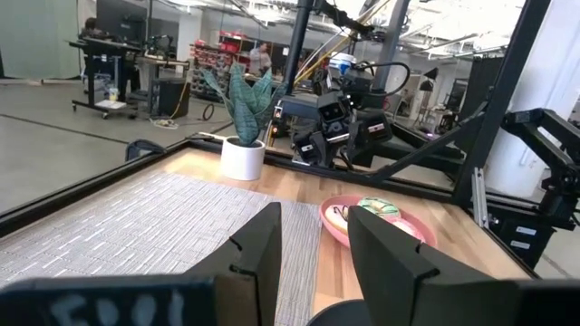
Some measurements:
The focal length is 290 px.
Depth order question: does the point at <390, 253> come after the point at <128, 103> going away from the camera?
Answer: no
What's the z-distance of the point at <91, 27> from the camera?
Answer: 289.9 centimeters
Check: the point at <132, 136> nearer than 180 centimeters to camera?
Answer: no
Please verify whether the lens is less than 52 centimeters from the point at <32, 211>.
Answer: yes
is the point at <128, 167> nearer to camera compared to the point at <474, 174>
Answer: yes
